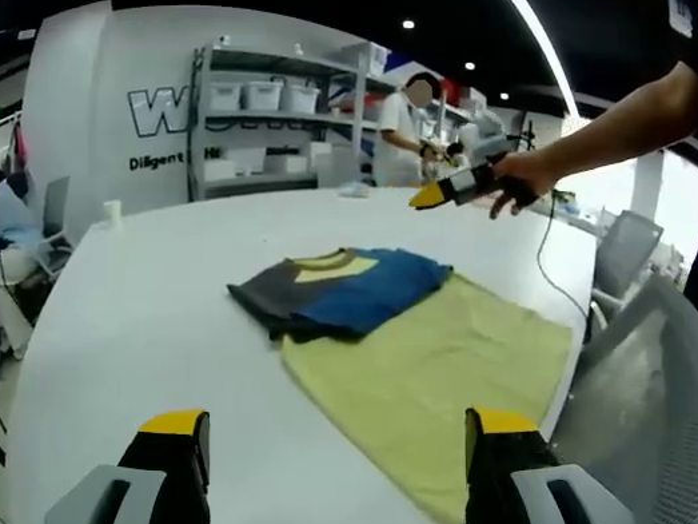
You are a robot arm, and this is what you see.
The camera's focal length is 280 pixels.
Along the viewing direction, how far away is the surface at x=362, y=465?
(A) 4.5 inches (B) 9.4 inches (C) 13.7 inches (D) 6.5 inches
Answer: D
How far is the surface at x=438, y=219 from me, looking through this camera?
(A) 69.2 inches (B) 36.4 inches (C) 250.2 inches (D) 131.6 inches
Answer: B
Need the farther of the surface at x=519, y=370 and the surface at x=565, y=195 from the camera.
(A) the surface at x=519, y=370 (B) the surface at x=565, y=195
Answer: B
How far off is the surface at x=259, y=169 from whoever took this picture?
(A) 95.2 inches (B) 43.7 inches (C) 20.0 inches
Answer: A
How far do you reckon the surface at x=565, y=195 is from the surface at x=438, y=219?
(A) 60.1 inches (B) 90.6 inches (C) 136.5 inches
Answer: C
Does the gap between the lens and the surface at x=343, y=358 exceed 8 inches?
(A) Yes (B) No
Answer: A
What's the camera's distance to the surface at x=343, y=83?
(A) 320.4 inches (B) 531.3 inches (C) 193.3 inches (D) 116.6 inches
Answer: D
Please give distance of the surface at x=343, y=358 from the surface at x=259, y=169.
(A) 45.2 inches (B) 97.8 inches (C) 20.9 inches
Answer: B
